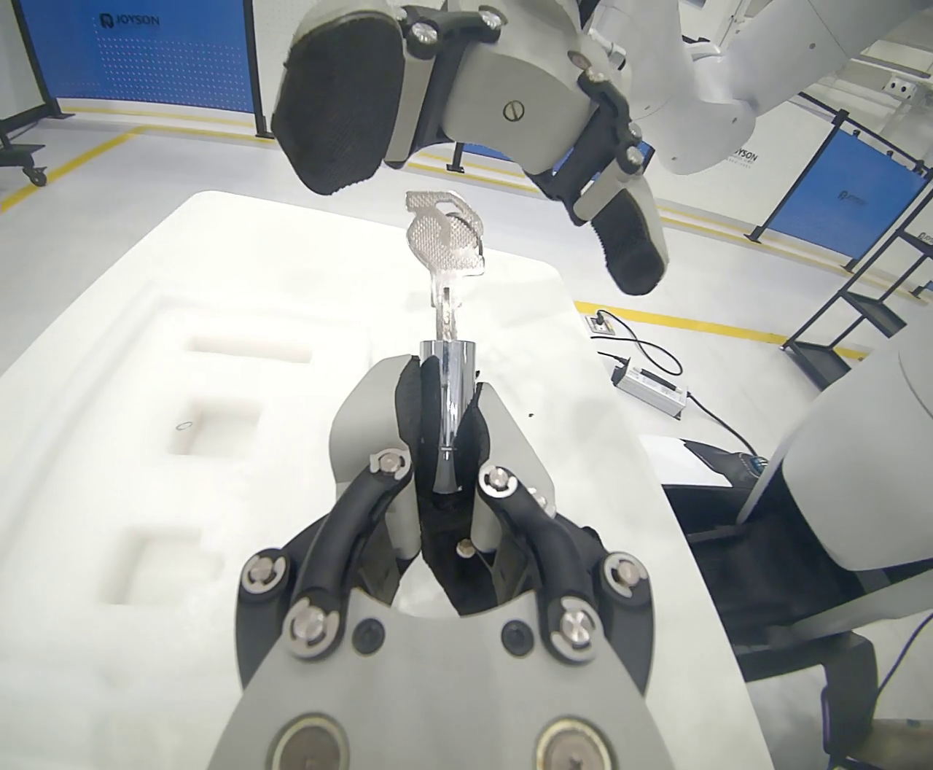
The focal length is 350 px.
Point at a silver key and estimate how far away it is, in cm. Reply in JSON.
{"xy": [445, 244], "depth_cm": 12.0}
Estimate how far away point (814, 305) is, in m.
2.46
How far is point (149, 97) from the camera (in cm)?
220.5
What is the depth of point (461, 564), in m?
0.11
